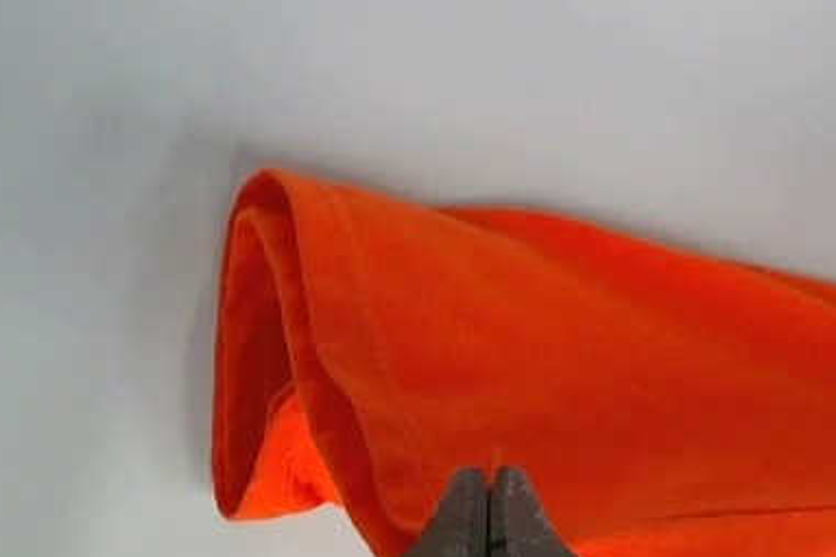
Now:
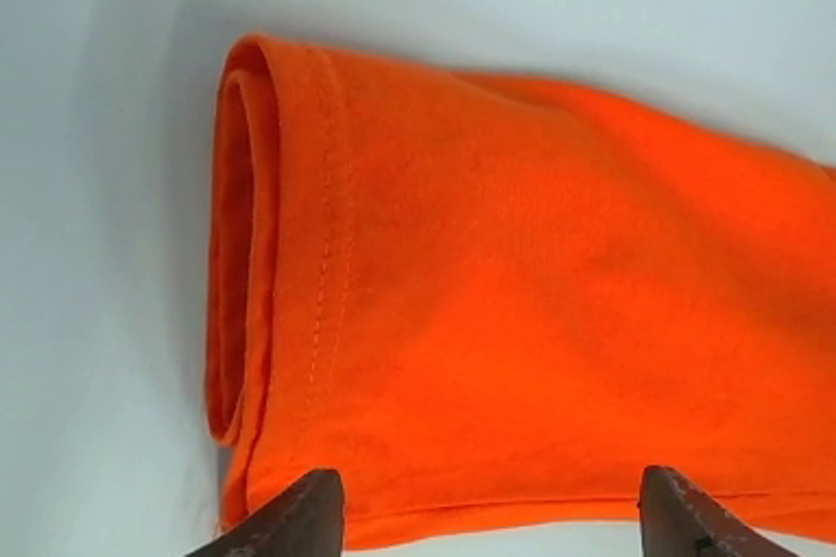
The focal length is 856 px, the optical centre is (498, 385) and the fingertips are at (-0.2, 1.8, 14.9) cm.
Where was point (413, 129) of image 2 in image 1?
[404, 247]
